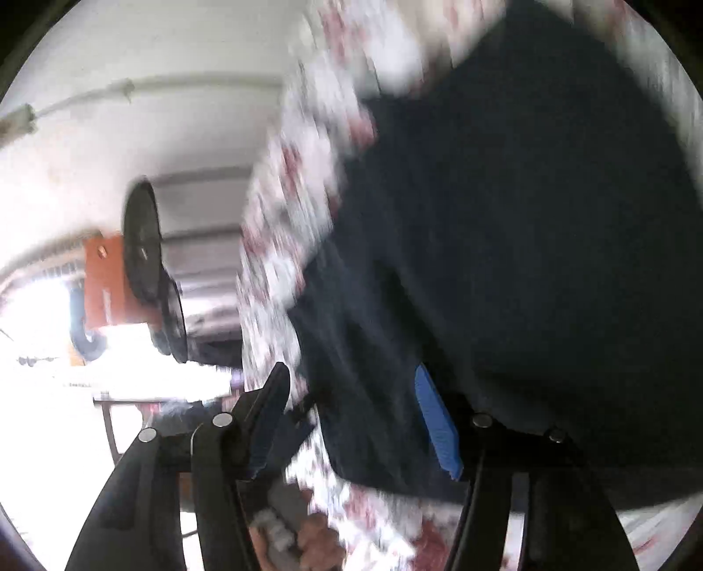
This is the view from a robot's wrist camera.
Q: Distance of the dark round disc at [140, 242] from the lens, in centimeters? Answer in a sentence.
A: It's roughly 50.8 centimetres from the lens.
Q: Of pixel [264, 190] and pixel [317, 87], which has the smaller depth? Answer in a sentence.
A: Pixel [317, 87] is nearer.
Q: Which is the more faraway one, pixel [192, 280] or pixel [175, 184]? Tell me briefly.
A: Pixel [192, 280], I'd say.
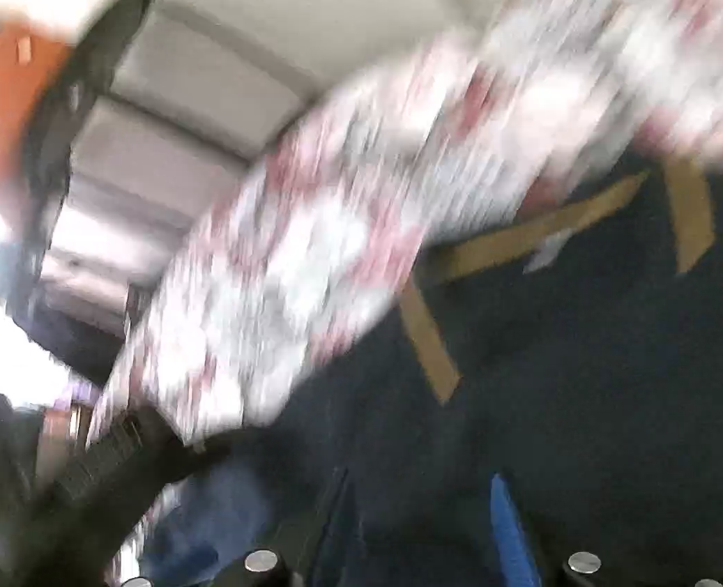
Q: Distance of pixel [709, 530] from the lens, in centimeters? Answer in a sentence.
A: It's roughly 9.9 centimetres from the lens.
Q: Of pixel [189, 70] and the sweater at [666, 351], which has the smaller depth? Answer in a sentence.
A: The sweater at [666, 351] is nearer.
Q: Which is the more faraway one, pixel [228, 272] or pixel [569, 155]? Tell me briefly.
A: Pixel [228, 272], I'd say.
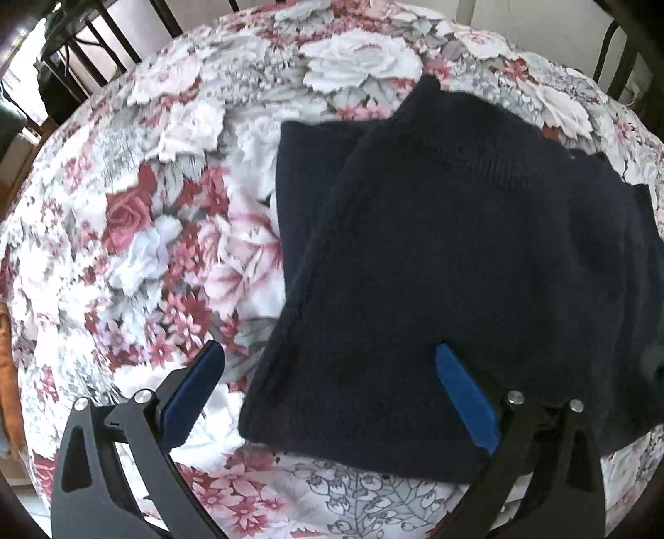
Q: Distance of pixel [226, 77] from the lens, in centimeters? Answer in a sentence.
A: It's roughly 16.3 centimetres from the lens.
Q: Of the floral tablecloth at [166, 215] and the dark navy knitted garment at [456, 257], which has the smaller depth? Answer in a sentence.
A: The dark navy knitted garment is nearer.
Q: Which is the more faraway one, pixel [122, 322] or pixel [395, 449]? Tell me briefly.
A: Pixel [122, 322], I'd say.
